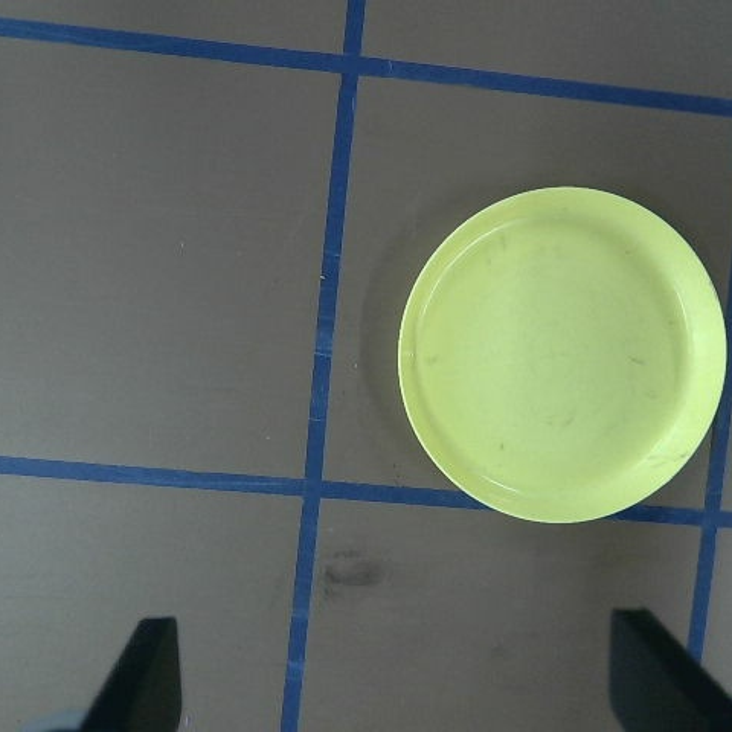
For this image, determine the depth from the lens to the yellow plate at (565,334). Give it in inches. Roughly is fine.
16 in

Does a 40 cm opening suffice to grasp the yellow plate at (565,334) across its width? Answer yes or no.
yes

